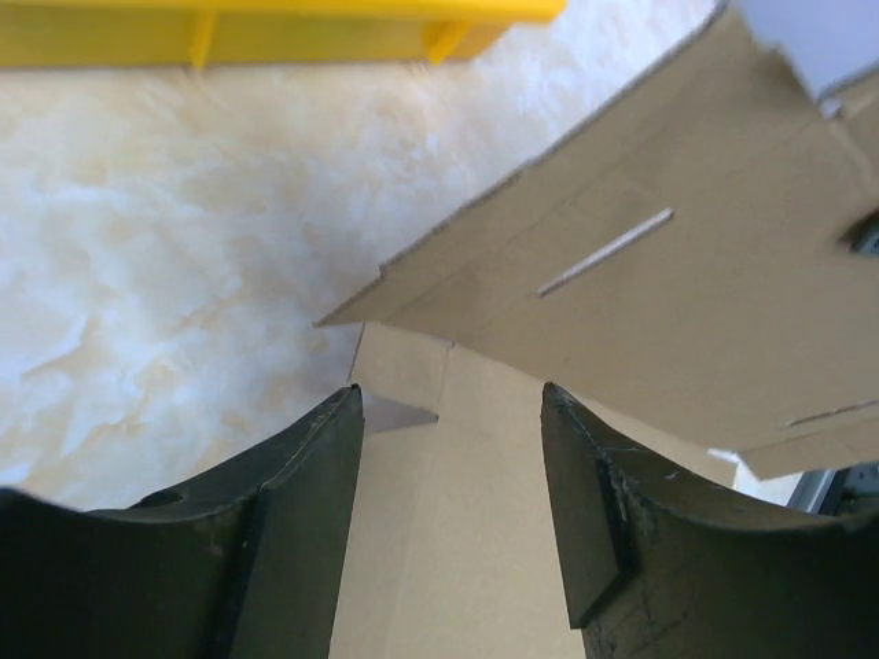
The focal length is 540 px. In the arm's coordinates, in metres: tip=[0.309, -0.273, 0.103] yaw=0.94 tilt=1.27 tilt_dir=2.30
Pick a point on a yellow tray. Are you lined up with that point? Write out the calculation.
Yellow tray: at (44, 33)
Spot straight below the gripper: (375, 422)
Offset right in the picture: about -0.119 m
Offset up in the picture: about 0.117 m
Picture right, in the arm's axes = (cos(yaw), sin(yaw)) = (cos(0.94), sin(0.94)) = (0.590, 0.808)
Picture up, in the arm's axes = (-sin(yaw), cos(yaw)) = (-0.808, 0.590)
Move = offset right * picture right + offset up * picture up = -0.119 * (0.590, 0.808) + 0.117 * (-0.808, 0.590) = (-0.165, -0.027) m
Target = tip + move = (0.309, -0.273) + (-0.165, -0.027) = (0.144, -0.300) m
Length of the move = sqrt((-0.165)^2 + (-0.027)^2) = 0.167 m
Lined up (within 0.02 m)? 0.167 >= 0.02, so no
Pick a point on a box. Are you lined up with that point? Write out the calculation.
Box: at (666, 268)
Spot straight below the gripper: (375, 422)
Offset right in the picture: about 0.062 m
Offset up in the picture: about 0.044 m
Picture right, in the arm's axes = (cos(yaw), sin(yaw)) = (cos(0.94), sin(0.94)) = (0.590, 0.808)
Picture up, in the arm's axes = (-sin(yaw), cos(yaw)) = (-0.808, 0.590)
Move = offset right * picture right + offset up * picture up = 0.062 * (0.590, 0.808) + 0.044 * (-0.808, 0.590) = (0.001, 0.076) m
Target = tip + move = (0.309, -0.273) + (0.001, 0.076) = (0.310, -0.197) m
Length of the move = sqrt(0.001^2 + 0.076^2) = 0.076 m
Lined up (within 0.02 m)? 0.076 >= 0.02, so no
